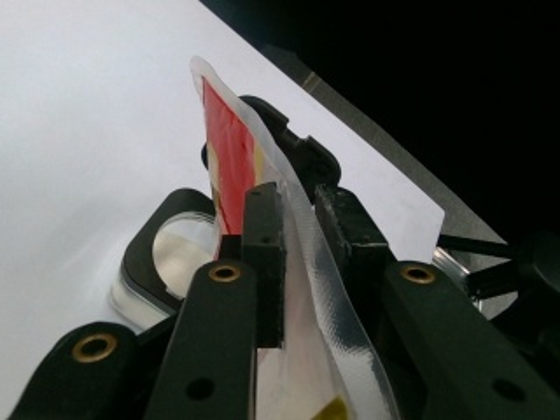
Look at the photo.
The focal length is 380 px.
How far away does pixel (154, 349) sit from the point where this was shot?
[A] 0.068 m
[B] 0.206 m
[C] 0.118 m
[A]
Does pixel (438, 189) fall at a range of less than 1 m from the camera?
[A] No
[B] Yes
[A]
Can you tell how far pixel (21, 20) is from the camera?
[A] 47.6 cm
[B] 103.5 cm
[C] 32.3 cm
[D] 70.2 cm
[C]
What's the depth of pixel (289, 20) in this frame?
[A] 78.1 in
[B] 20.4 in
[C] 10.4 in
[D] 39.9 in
[D]
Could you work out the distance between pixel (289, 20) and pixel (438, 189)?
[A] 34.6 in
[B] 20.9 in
[A]
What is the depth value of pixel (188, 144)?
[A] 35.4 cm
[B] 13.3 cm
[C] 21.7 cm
[A]
